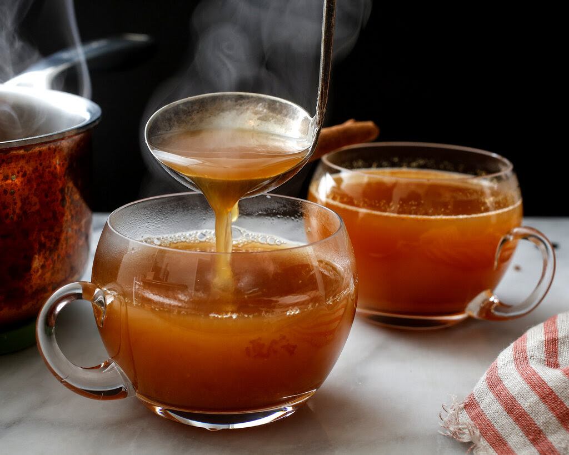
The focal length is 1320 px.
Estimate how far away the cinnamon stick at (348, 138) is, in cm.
64.2
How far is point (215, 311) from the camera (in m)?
0.51
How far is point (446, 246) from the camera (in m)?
0.60
